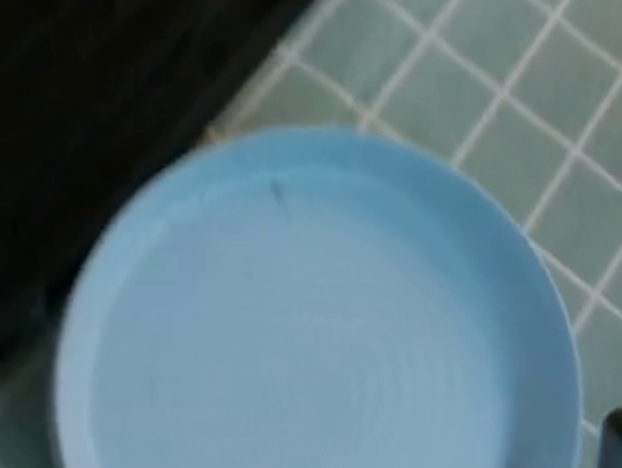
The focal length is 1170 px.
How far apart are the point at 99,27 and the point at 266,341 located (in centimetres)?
14.9

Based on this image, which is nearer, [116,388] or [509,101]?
[116,388]

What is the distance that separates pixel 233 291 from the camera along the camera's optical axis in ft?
1.395

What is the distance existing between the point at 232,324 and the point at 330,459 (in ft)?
0.194

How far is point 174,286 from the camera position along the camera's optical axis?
0.418 meters

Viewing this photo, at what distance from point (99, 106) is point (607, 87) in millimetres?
237

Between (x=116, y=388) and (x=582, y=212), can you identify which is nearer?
(x=116, y=388)

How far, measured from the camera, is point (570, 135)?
0.529 m

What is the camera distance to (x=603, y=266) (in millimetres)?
511

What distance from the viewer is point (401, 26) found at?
0.521 meters

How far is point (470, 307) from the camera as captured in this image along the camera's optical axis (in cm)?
45.3

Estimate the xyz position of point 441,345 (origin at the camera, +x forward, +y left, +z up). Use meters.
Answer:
(0.446, -0.050, -0.042)

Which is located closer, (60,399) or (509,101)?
(60,399)

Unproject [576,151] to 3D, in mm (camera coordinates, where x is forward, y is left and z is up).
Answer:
(527, -119, 37)

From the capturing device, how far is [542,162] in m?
0.519

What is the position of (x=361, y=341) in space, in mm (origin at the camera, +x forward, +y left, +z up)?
(436, -19, -40)

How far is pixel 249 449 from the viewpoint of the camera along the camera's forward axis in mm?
410

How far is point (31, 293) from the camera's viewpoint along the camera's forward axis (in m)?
0.412

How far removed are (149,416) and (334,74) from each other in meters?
0.178

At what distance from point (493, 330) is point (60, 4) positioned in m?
0.215

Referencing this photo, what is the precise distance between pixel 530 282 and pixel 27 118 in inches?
7.97
